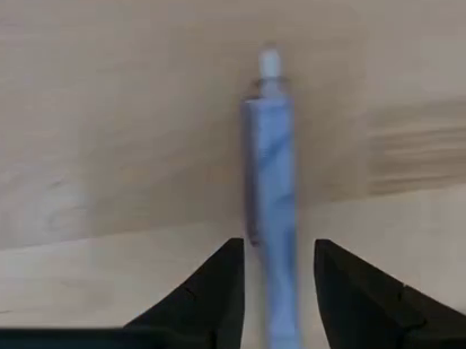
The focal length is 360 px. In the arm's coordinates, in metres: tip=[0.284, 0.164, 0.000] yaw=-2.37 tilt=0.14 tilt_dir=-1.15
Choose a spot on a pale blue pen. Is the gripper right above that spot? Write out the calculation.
Pale blue pen: at (267, 179)
Going straight down, the gripper lands at: (275, 248)
Error right in the picture ≈ -0.003 m
Error up in the picture ≈ 0.021 m
Picture right, in the arm's axes = (cos(yaw), sin(yaw)) = (cos(-2.37), sin(-2.37)) = (-0.717, -0.697)
Picture up, in the arm's axes = (-sin(yaw), cos(yaw)) = (0.697, -0.717)
Move = error right · picture right + error up · picture up = -0.003 · (-0.717, -0.697) + 0.021 · (0.697, -0.717) = (0.017, -0.013) m
Target = tip + move = (0.284, 0.164) + (0.017, -0.013) = (0.301, 0.151) m
Distance to move = √(0.017² + (-0.013)²) = 0.021 m
Lined up (within 0.02 m)? 0.021 ≥ 0.02, so no
